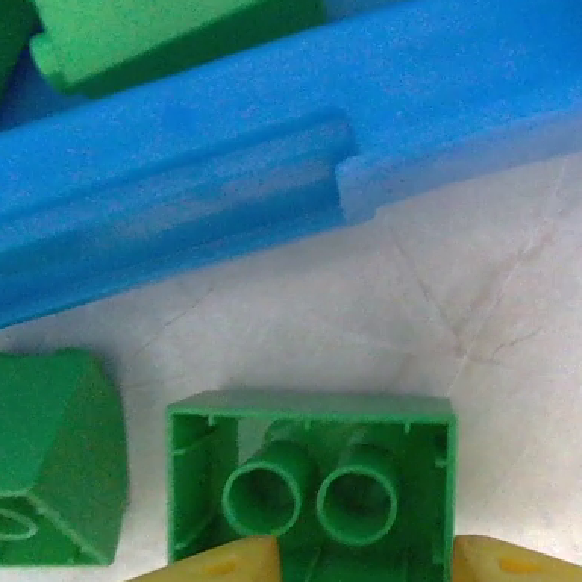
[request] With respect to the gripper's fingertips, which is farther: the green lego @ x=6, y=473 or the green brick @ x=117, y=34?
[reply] the green brick
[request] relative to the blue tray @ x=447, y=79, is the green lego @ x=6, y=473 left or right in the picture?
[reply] left
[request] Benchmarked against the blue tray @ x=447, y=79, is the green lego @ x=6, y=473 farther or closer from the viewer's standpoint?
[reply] farther
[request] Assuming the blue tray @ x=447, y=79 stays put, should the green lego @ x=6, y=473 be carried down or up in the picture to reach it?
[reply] up
